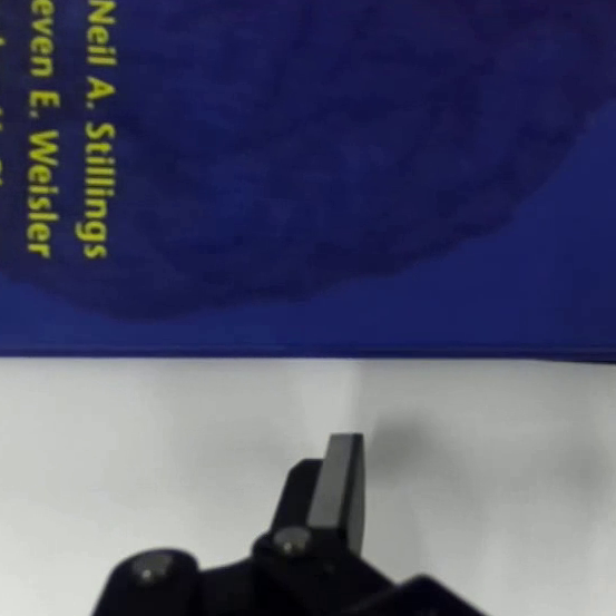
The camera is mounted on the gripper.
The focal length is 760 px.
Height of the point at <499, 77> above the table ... 1.6 inches.
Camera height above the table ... 6.6 inches.
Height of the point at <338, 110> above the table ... 1.5 inches.
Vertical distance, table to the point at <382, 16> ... 1.6 inches.
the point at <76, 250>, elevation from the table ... 1.5 inches.
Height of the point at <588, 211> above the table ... 1.6 inches.
